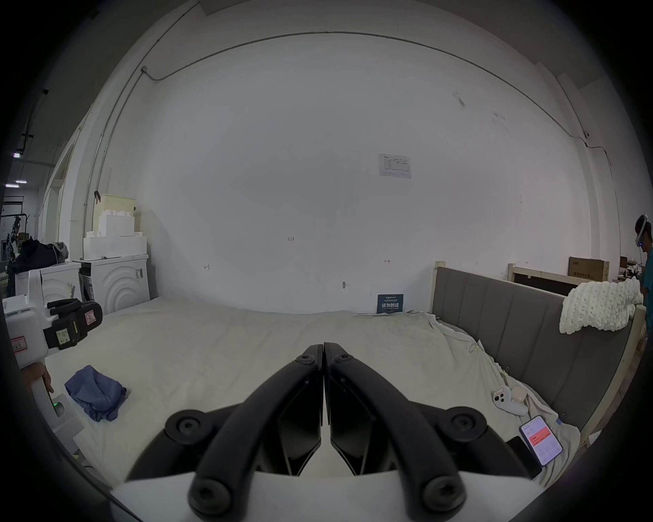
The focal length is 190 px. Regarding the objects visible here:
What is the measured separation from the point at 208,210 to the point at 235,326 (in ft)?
2.786

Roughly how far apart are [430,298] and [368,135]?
120.3 cm

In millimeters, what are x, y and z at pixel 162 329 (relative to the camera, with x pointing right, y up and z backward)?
(-817, -337, -690)

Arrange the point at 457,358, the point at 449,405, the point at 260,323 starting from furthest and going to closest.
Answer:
the point at 260,323 → the point at 457,358 → the point at 449,405

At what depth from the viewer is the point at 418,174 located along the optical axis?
1.137m

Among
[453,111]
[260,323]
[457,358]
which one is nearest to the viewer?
[457,358]

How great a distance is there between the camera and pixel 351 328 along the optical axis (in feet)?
3.046

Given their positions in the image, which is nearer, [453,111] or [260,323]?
[260,323]

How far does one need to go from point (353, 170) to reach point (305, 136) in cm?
41.2

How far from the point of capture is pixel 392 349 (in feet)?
2.284

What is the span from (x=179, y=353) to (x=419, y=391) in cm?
85.1

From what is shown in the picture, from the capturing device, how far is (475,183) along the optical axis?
44.04 inches

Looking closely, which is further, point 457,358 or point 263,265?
point 263,265

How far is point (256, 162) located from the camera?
1155 millimetres

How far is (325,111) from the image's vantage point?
110.9 centimetres

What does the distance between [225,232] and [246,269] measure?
29.5 cm

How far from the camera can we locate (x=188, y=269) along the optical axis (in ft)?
4.040

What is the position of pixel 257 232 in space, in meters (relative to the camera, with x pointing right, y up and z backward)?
(-0.453, 0.186, -1.197)

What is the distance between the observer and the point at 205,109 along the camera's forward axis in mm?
1106

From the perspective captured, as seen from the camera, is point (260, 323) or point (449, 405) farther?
point (260, 323)

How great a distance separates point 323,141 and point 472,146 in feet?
3.998

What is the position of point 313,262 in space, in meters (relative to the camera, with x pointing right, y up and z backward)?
(-0.087, -0.004, -1.203)

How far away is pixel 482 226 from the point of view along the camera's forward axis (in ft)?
3.758
